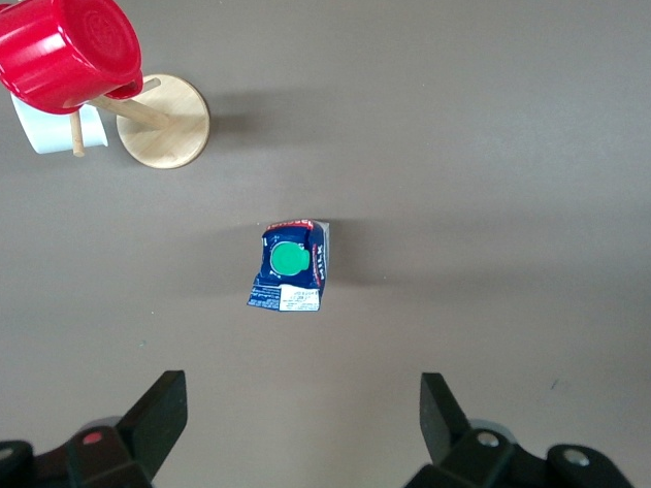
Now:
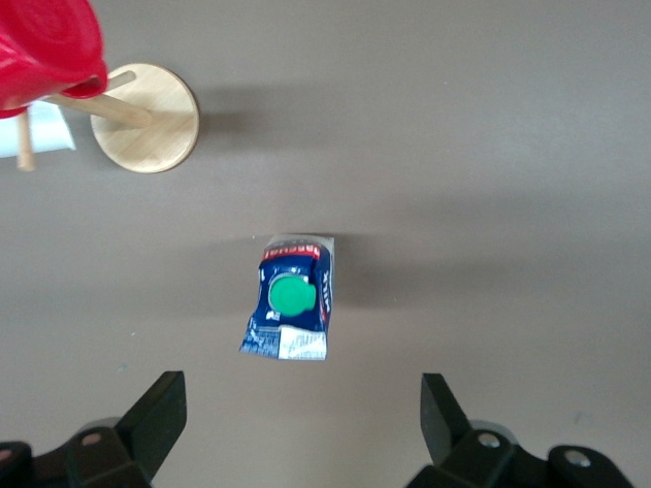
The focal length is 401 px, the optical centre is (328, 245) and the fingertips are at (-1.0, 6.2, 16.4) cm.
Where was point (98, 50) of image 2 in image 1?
[137, 57]
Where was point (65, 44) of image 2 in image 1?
[114, 53]
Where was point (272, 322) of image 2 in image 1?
[274, 281]
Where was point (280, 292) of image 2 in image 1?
[280, 256]
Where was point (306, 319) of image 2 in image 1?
[302, 278]
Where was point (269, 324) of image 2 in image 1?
[271, 283]
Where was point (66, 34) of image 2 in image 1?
[115, 45]
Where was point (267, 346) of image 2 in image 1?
[270, 300]
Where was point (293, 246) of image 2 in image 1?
[291, 220]
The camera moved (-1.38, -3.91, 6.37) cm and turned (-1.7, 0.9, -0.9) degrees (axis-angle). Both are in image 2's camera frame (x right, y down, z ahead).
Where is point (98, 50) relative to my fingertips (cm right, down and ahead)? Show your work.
Match in image 1: (137, 57)
Lens distortion: small
Without the rotation = (137, 57) rotated by (1.7, -0.9, 0.9) degrees = (129, 38)
Shift in x = 129 - 98 = 31 px
Pixels from centre = 129 - 328 = -199 px
Depth = (focal length × move right - pixels from centre × move ahead) / shift = (401 × (-1.38) - (-199) × 6.37) / 31 = (-553.38 - (-1267.63)) / 31 = 714.25 / 31 = 23.0 cm
Right of the camera ≈ -13.3 cm
Down from the camera ≈ -11.4 cm
Offset = (right, down, depth) - fingertips = (-13.3, -11.4, 23.0) - (-1.0, 6.2, 16.4) = (-12.3, -17.6, 6.6) cm
Is that point where the fingertips would close? no
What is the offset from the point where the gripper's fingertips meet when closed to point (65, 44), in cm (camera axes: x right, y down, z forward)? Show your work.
Match in image 1: (114, 53)
Lens distortion: small
Without the rotation = (114, 53) rotated by (1.7, -0.9, 0.9) degrees = (106, 33)
Shift in x = 106 - 65 = 41 px
Pixels from centre = 106 - 328 = -222 px
Depth = (focal length × move right - pixels from centre × move ahead) / shift = (401 × (-1.38) - (-222) × 6.37) / 41 = (-553.38 - (-1414.14)) / 41 = 860.76 / 41 = 21.0 cm
Right of the camera ≈ -14.0 cm
Down from the camera ≈ -10.7 cm
Offset = (right, down, depth) - fingertips = (-14.0, -10.7, 21.0) - (-1.0, 6.2, 16.4) = (-13.0, -16.9, 4.6) cm
Is that point where the fingertips would close? no
